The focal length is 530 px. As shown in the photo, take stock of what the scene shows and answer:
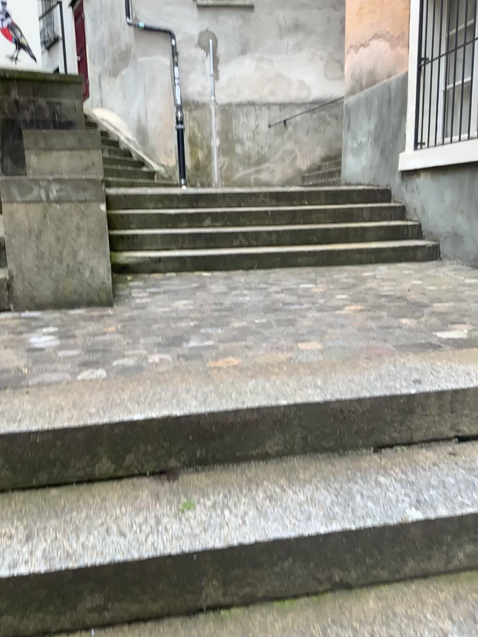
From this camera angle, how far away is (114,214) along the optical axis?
4.68 meters

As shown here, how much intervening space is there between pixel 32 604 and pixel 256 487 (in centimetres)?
57

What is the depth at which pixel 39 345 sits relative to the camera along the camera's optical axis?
2113 millimetres

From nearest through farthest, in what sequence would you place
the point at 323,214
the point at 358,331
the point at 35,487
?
the point at 35,487 < the point at 358,331 < the point at 323,214

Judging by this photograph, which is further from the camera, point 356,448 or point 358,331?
point 358,331

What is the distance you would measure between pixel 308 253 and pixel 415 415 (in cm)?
300

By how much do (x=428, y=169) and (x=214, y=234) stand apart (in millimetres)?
1864

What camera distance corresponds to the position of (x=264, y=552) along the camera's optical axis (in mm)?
1160

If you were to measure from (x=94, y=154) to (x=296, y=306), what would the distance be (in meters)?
1.84

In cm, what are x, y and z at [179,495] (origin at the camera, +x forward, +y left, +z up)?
(135, 15, -47)

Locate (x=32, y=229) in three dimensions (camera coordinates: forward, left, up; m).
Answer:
(2.64, 1.02, 0.41)

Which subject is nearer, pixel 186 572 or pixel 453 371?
pixel 186 572

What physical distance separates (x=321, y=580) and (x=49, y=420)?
2.59 feet

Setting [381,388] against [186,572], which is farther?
[381,388]

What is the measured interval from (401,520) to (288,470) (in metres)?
0.32

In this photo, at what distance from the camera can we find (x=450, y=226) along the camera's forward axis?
430 centimetres

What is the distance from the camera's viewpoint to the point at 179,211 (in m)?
4.79

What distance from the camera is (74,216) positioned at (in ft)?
8.79

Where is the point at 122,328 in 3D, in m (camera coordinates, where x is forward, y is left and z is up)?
(2.38, 0.52, -0.08)

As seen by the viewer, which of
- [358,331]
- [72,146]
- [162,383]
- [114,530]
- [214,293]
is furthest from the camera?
[72,146]

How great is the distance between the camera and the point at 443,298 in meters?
2.93

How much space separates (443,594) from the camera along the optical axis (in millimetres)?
1221

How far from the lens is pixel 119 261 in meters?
4.14
